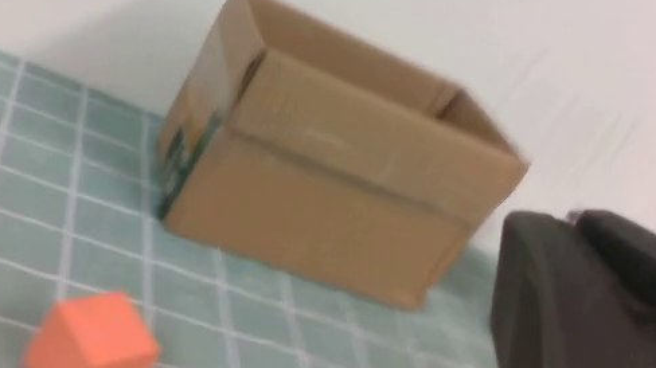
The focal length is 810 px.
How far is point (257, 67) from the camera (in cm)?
45.6
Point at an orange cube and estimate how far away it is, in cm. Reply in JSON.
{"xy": [92, 352], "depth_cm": 33.1}
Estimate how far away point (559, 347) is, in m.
0.07
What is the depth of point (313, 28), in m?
0.58
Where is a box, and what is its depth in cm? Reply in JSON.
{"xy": [328, 169], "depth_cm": 49.3}
